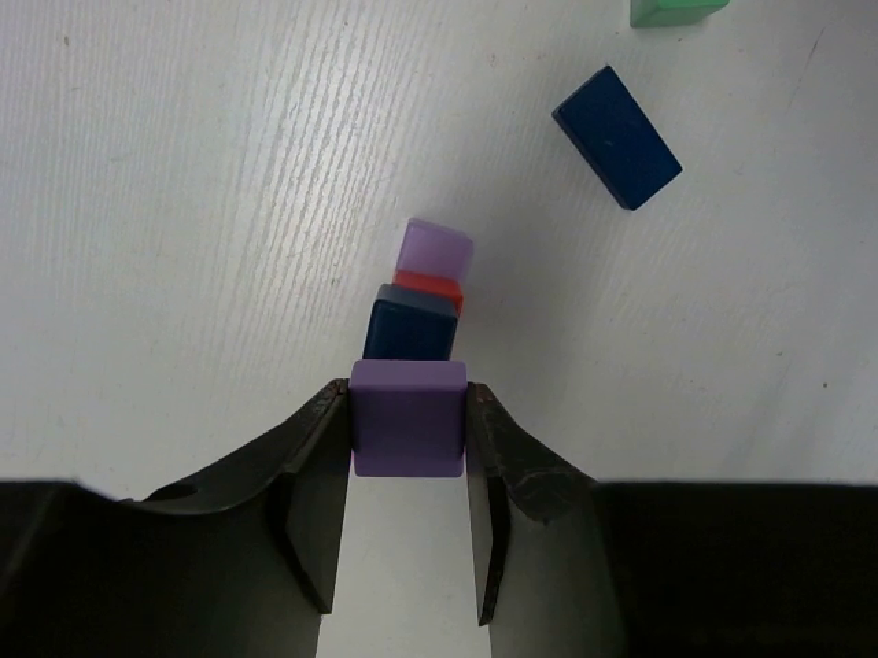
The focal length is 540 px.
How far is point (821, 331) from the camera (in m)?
0.288
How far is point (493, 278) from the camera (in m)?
0.274
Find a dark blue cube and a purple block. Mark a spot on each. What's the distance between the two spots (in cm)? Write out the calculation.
Dark blue cube: at (601, 119), depth ≈ 24.2 cm
Purple block: at (406, 403), depth ≈ 13.6 cm
Difference in the image plane ≈ 14.2 cm
Depth difference = 24.2 − 13.6 = 10.6 cm
Distance = √(difference in the image plane² + depth difference²) = √(14.2² + 10.6²) = 17.7 cm
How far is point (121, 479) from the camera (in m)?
0.300
